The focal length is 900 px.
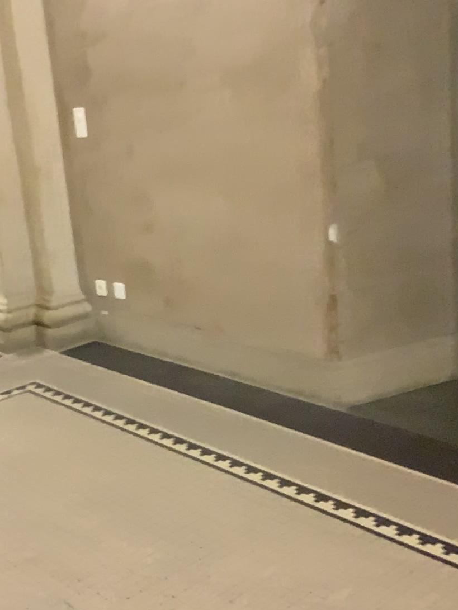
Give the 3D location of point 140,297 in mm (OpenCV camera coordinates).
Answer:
(-444, -39, 4464)

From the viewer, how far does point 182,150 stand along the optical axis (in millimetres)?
3944

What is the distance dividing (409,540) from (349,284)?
1.23m

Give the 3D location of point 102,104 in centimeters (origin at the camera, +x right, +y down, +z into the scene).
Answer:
(-61, -97, 429)

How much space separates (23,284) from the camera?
4784 millimetres

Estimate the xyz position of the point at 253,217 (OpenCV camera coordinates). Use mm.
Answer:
(100, -362, 3729)

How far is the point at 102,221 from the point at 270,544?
2.32 meters

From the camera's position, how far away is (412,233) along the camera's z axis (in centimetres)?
368

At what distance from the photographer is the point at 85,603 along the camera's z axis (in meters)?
2.41

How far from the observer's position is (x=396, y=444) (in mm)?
3273

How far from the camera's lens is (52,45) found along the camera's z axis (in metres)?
4.48

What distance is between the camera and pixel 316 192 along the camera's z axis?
3445 mm

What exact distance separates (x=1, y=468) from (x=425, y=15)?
7.70 feet

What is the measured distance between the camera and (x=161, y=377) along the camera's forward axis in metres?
4.13

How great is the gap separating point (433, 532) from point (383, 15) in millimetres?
1893

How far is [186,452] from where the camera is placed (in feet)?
11.0

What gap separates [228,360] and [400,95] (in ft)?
4.47
